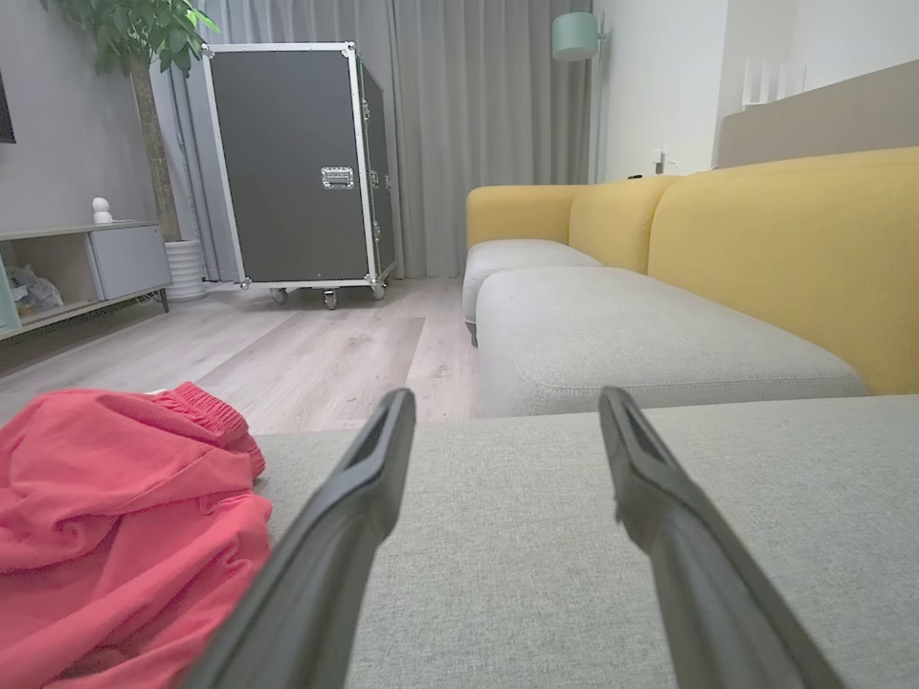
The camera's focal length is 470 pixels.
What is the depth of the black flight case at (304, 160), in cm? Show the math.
Real size ≈ 119.5 cm
Opposite edges: (287, 43), (323, 290)
Size in pixels = √((323 − 287)² + (290 − 43)²) = 250 px
Depth = focal length × real size ÷ size in pixels = 470 × 119.5 ÷ 250 = 224.7 cm
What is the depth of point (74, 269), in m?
2.046
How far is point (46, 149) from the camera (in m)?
2.148
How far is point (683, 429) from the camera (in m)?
0.435
